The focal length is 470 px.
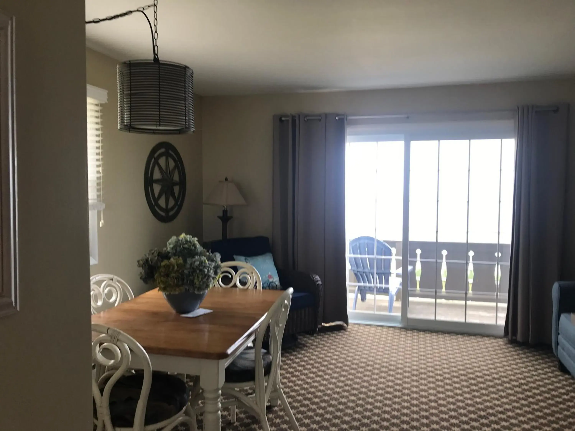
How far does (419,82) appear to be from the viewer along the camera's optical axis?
445cm

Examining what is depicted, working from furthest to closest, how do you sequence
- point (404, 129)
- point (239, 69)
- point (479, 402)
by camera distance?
point (404, 129) > point (239, 69) > point (479, 402)

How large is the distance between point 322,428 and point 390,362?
4.06 feet

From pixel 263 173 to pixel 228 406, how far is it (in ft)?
9.48

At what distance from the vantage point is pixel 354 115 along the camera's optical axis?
4.79 m

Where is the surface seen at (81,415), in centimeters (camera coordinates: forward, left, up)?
(103, 45, -44)

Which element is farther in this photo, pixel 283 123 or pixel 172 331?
pixel 283 123

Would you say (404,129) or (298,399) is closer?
(298,399)

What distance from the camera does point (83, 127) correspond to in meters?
1.01

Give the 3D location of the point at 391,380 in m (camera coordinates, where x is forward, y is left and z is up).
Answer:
(3.53, -0.79, -1.25)

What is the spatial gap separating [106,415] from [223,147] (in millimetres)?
3621

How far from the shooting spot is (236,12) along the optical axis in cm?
267

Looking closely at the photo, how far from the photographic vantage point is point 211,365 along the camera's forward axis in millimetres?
2029

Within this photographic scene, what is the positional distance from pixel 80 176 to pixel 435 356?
371 centimetres

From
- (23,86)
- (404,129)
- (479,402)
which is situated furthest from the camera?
(404,129)

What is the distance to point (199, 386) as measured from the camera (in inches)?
101

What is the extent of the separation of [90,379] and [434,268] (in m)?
4.23

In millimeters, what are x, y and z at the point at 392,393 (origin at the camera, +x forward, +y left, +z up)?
(3312, -746, -1264)

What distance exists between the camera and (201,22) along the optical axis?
2844mm

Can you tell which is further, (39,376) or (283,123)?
(283,123)

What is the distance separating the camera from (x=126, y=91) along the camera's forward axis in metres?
2.09

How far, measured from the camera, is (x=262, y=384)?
94.3 inches

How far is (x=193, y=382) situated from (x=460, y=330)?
2880 mm
